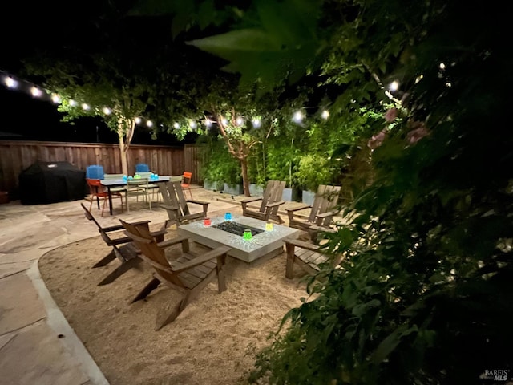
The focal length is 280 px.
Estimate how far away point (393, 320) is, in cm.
103.9
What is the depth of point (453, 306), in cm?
92.2
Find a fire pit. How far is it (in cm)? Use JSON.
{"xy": [237, 240], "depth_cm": 323.1}
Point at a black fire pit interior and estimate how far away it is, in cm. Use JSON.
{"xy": [236, 228], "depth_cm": 369.7}
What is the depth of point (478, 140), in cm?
88.3
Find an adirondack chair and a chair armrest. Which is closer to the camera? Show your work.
Adirondack chair: pixel (177, 270), depth ≈ 233.5 cm
Chair armrest: pixel (199, 259), depth ≈ 257.0 cm
Compare the depths: 233.5 < 257.0
Answer: adirondack chair
